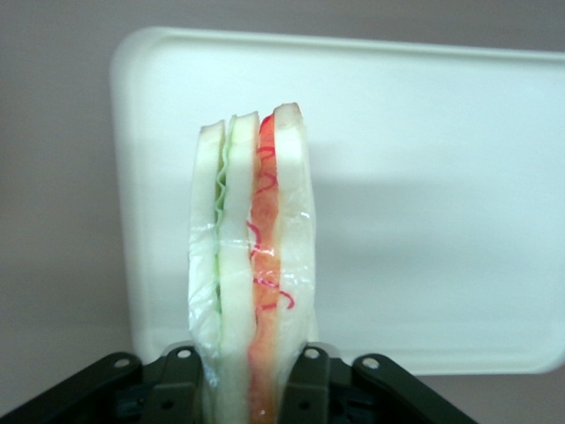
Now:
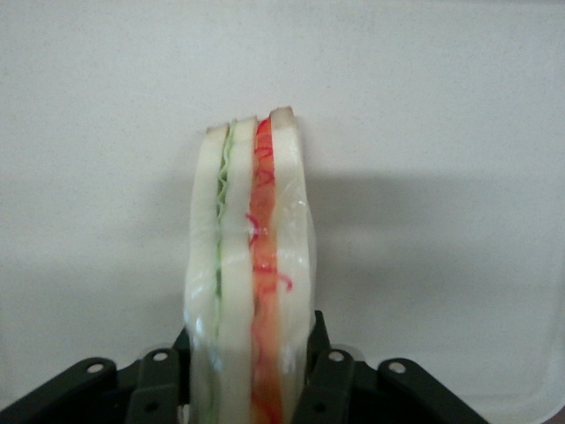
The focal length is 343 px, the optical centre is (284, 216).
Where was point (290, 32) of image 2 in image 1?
[396, 85]
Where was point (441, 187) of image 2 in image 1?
[489, 195]
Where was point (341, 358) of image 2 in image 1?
on the gripper
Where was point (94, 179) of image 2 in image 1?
hidden
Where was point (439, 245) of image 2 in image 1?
[485, 235]
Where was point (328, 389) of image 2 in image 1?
on the gripper
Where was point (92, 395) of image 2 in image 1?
on the gripper
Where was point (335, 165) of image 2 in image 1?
[418, 177]
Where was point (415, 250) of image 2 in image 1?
[468, 239]
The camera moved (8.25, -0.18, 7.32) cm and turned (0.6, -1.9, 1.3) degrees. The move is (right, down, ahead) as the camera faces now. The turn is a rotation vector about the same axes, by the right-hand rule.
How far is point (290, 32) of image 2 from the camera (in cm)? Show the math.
Match in image 1: (396, 85)
Lens distortion: small
With the camera's turn undone = (396, 85) rotated by (-0.6, 1.9, -1.3) degrees = (405, 85)
Shift in x = 405 - 290 = 115 px
Pixels from centre = 405 - 284 = 121 px
Depth = (focal length * move right - pixels from centre * move ahead) / shift = (343 * 8.25 - 121 * 7.32) / 115 = (2829.75 - 885.72) / 115 = 1944.03 / 115 = 16.9 cm
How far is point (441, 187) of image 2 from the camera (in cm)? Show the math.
Match in image 1: (489, 195)
Lens distortion: small
With the camera's turn undone = (489, 195) rotated by (-0.6, 1.9, -1.3) degrees = (504, 193)
Shift in x = 504 - 441 = 63 px
Pixels from centre = 504 - 284 = 220 px
Depth = (focal length * move right - pixels from centre * move ahead) / shift = (343 * 8.25 - 220 * 7.32) / 63 = (2829.75 - 1610.4) / 63 = 1219.35 / 63 = 19.4 cm
